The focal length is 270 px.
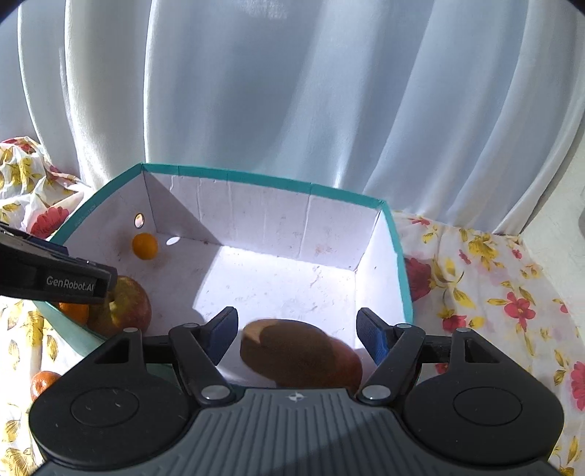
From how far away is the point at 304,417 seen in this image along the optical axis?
0.05 m

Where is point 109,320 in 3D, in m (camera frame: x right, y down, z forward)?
(-0.155, 0.061, 0.183)

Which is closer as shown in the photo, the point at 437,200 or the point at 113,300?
the point at 113,300

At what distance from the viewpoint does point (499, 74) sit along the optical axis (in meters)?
0.24

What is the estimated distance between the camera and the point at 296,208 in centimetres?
29.0

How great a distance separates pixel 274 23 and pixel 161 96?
6.79 inches

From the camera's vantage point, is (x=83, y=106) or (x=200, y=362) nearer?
(x=200, y=362)

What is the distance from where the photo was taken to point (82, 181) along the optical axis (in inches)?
15.81

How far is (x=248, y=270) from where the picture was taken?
0.32 m

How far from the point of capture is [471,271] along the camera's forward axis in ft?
1.18

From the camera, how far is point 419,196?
0.42 meters

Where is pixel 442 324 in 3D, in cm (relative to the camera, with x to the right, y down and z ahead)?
(17.5, 9.3, 28.3)

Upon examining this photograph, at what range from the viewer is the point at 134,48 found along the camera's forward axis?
0.25m

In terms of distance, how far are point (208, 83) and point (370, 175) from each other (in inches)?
10.57

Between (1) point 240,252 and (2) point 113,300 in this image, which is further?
(1) point 240,252

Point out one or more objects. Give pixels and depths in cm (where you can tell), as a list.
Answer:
- floral cloth (493, 278): 35.2 cm
- kiwi (288, 347)
- reddish fruit (347, 366)
- teal-rimmed box (263, 179): 27.5 cm

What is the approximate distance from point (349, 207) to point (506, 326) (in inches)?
11.12

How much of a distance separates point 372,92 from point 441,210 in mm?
243
